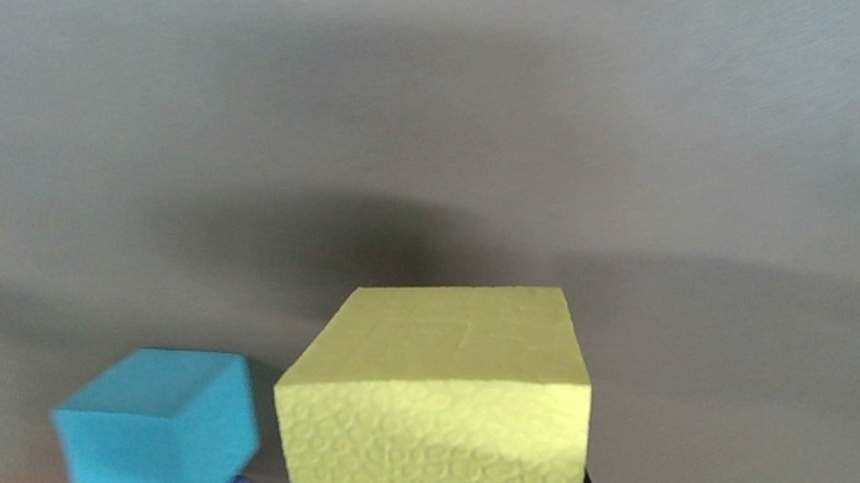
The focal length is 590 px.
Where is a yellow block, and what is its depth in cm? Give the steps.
Location: (435, 410)
Endpoints: (284, 448), (586, 448)
Apparent size = 586 - 284 = 302 px
Real size ≈ 5.8 cm
Depth = focal length · real size / apparent size = 590 · 5.8 / 302 = 11.3 cm
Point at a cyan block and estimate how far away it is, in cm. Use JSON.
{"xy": [160, 433], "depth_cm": 25.9}
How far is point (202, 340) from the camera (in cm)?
31.4
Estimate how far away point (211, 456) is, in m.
0.287
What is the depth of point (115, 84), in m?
0.276
